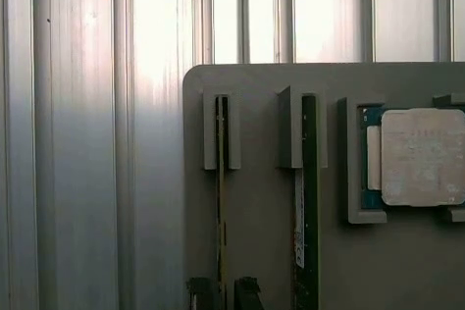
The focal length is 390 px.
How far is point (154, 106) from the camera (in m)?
0.189
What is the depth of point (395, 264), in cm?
18.2
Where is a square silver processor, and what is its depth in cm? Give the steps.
Pixel: (428, 144)
Edges: (427, 108), (427, 206)
Span in pixels = 206 - 108 = 98 px
Real span: about 4.3 cm
Distance = focal length * real span / span in pixels = 390 * 4.3 / 98 = 17.1 cm
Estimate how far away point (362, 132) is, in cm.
17.2
